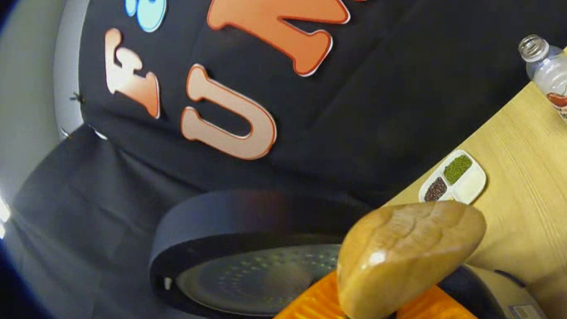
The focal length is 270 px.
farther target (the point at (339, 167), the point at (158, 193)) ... point at (158, 193)
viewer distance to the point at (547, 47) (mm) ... 150
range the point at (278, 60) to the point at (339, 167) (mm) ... 367
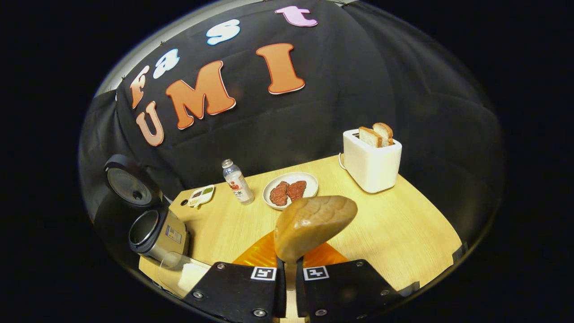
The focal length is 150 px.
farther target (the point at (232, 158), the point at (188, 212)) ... point at (232, 158)
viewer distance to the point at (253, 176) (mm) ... 659
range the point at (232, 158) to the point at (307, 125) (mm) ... 392
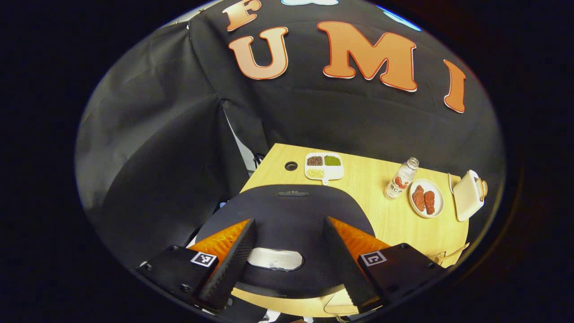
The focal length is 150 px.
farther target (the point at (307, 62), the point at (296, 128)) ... point at (296, 128)
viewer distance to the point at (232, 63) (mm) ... 535
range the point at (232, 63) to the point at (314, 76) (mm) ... 454
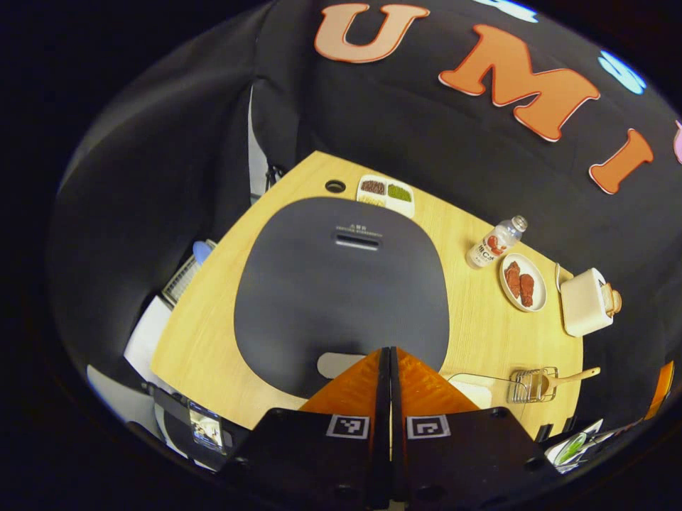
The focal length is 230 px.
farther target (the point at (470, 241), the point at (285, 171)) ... point at (285, 171)
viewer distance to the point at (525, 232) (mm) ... 589
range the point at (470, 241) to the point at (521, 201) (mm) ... 230
